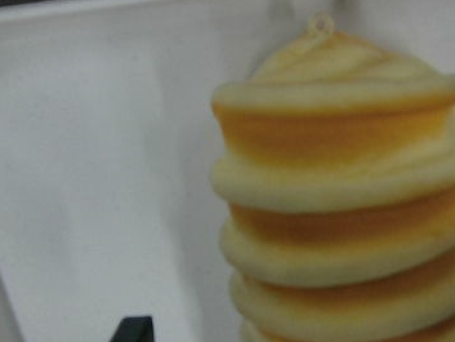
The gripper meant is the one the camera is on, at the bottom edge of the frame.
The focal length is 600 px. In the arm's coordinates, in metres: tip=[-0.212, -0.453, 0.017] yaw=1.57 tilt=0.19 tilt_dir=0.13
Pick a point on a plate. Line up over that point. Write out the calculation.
Plate: at (49, 138)
Going straight down, the gripper lands at: (332, 325)
Error right in the image ≈ -0.073 m
Error up in the image ≈ 0.050 m
Image right, in the arm's axes = (cos(yaw), sin(yaw)) = (cos(1.57), sin(1.57)) = (0.001, 1.000)
Image up, in the arm's axes = (-sin(yaw), cos(yaw)) = (-1.000, 0.001)
Move = error right × image right + error up × image up = -0.073 × (0.001, 1.000) + 0.050 × (-1.000, 0.001) = (-0.050, -0.073) m
New position = tip + move = (-0.212, -0.453) + (-0.050, -0.073) = (-0.262, -0.526) m
Length of the move = √((-0.050)² + (-0.073)²) = 0.088 m
Lined up before the move (within 0.02 m)? 0.088 ≥ 0.02, so no
